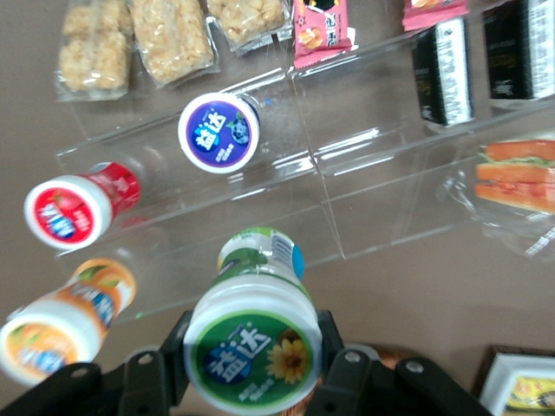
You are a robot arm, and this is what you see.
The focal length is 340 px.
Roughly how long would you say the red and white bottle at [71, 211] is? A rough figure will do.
approx. 94 mm

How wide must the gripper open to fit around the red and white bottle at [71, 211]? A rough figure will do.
approx. 51 mm

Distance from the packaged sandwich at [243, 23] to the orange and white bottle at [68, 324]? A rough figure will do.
approx. 281 mm

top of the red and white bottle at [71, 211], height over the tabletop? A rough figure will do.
approx. 171 mm

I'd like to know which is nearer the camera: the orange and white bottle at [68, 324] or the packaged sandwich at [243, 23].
the orange and white bottle

